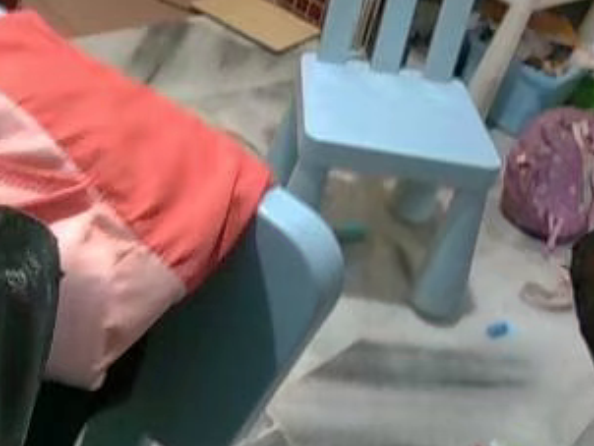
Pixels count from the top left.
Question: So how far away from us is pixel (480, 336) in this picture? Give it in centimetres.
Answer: 136.0cm

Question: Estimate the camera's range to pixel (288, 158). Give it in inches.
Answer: 56.6in

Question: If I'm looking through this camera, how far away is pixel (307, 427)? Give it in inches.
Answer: 44.3in

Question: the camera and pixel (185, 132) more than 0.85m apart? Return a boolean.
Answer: False

